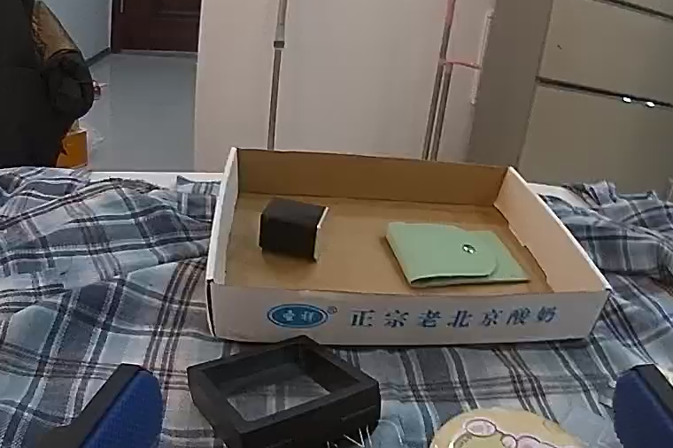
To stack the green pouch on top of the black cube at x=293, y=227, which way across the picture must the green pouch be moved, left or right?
Left.

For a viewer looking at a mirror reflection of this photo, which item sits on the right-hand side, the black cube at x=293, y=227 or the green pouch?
The black cube.

